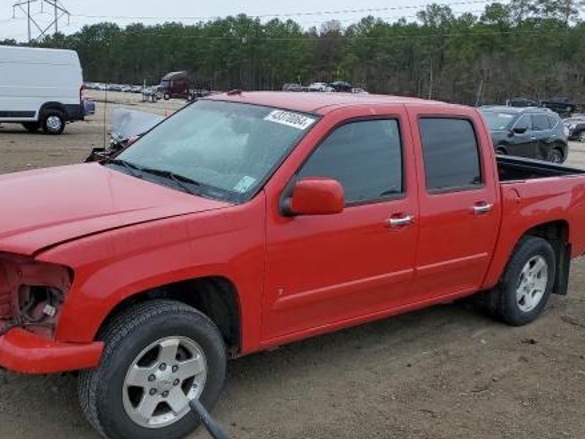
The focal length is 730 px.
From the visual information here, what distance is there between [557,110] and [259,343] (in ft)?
187

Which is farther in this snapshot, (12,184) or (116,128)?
(116,128)

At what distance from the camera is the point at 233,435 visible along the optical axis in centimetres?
383

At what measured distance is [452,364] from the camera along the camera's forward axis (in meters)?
4.97

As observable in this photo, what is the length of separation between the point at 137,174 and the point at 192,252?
1.03 m

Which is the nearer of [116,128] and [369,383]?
[369,383]

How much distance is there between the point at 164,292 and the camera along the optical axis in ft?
12.4

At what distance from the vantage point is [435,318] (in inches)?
232

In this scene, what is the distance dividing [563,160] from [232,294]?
15.6 metres

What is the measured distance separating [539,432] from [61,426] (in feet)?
8.59

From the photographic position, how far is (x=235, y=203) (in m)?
3.81

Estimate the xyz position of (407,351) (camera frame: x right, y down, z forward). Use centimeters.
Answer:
(80, 93, 514)

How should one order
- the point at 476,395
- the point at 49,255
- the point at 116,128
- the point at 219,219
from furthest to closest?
the point at 116,128 → the point at 476,395 → the point at 219,219 → the point at 49,255

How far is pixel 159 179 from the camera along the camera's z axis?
421 centimetres

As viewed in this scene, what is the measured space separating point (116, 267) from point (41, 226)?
41 centimetres

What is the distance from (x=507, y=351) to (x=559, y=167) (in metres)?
2.12

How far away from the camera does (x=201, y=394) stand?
3700 mm

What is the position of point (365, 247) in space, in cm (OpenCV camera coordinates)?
(43, 17, 434)

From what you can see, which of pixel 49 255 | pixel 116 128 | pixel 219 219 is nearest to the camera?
pixel 49 255

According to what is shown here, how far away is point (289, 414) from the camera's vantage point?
4.10m

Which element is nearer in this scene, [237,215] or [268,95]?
[237,215]

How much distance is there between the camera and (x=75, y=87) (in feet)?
69.7

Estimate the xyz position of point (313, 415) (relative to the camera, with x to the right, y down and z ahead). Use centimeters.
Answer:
(12, 111, 411)
